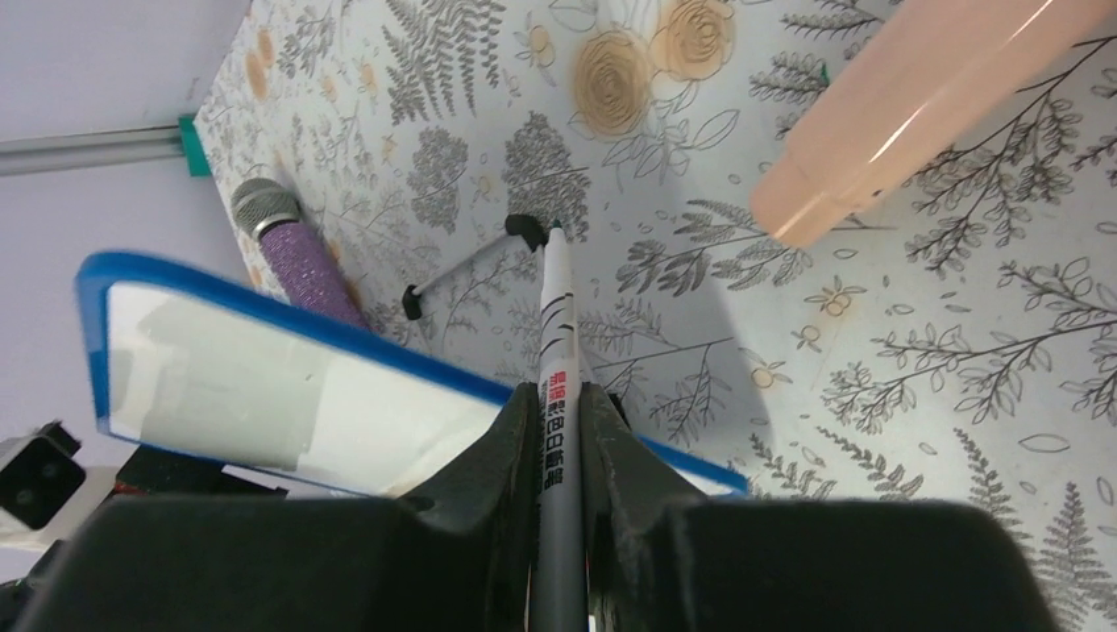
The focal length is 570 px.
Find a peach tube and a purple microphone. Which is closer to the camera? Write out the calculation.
Peach tube: at (924, 105), depth ≈ 12.8 cm
Purple microphone: at (297, 250), depth ≈ 45.3 cm
Compare the depths: 12.8 < 45.3
Closer: peach tube
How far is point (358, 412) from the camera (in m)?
0.17
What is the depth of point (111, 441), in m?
0.65
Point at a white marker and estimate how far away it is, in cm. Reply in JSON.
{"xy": [556, 329], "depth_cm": 14.4}
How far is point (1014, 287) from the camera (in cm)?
14.9
